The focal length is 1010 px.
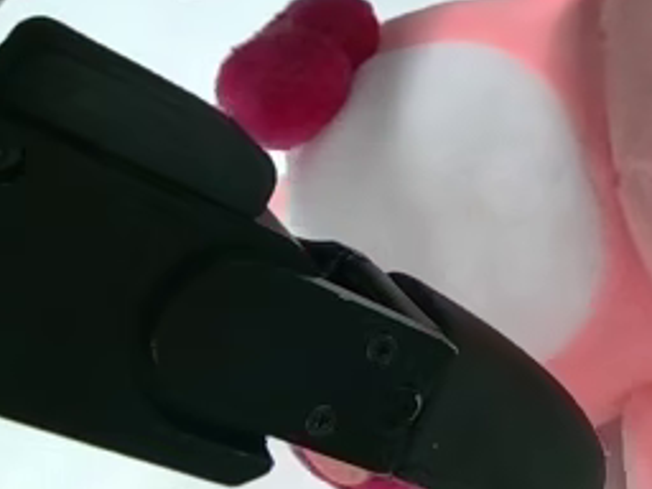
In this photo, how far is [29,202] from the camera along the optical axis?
0.295 ft

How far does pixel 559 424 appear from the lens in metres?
0.123

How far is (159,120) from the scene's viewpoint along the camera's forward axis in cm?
9.8

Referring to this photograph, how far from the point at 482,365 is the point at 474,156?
0.046 metres

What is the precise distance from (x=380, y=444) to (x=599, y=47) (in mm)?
77

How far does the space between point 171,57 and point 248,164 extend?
1.154 feet

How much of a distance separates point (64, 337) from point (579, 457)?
0.214 feet

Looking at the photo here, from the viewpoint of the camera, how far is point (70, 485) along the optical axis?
28.3cm

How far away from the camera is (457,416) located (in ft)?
0.368

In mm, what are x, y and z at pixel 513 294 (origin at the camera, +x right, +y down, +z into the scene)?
(29, 8, 155)

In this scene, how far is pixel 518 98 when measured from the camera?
15.1cm

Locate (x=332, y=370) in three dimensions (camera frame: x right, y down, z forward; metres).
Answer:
(0.001, 0.012, 0.105)

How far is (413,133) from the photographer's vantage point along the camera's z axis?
0.154 metres

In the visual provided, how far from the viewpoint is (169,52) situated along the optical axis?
448mm

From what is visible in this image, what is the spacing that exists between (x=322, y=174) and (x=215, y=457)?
0.066 m

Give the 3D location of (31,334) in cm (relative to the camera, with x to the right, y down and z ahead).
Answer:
(-2.5, 0.7, 9.2)

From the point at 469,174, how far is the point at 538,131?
0.012 metres

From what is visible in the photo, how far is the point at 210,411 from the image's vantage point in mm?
101
